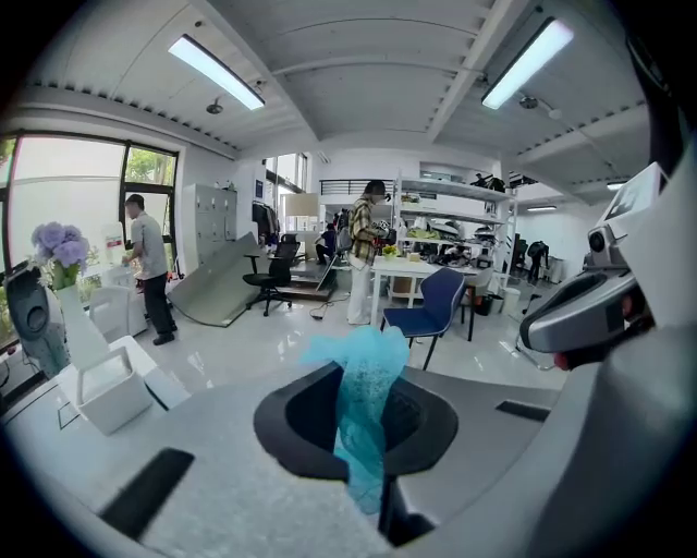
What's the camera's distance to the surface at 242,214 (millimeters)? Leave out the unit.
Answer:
2892
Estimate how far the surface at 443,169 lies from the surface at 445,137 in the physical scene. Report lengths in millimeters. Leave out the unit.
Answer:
5962
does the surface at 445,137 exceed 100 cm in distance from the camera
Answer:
Yes
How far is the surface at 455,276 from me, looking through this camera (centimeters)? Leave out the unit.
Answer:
107.9
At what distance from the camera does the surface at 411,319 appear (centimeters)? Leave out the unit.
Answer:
122.0
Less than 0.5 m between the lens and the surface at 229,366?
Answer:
No
